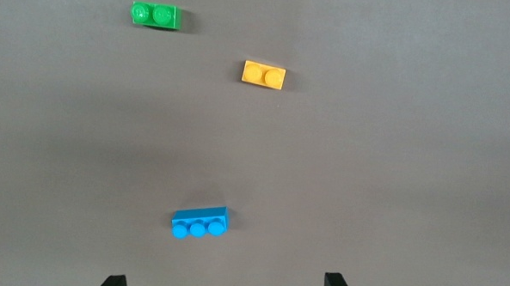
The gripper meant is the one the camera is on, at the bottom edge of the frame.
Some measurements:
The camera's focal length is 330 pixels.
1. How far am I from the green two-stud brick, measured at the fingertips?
approx. 0.42 metres
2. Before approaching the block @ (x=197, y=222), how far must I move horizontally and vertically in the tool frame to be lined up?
0.08 metres to the left, 0.09 metres down
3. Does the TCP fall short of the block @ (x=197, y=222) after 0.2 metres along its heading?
yes
